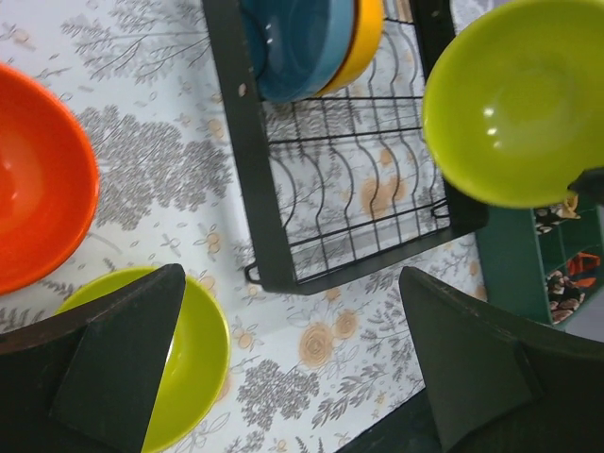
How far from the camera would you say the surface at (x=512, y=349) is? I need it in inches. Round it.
3 inches

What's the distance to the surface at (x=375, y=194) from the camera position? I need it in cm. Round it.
41 centimetres

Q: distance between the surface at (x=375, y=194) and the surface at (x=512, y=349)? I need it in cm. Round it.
35 centimetres

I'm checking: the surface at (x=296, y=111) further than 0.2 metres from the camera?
yes

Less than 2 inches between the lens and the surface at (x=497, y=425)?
no

